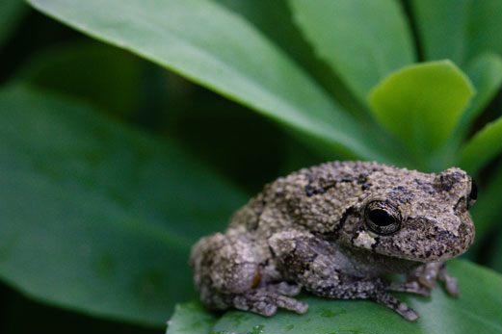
depth at the frog at (338, 238) ... 5.0 inches
measured depth of the spot at pixel (52, 258) ... 5.5 inches
camera range to the spot at pixel (43, 319) ... 5.8 inches
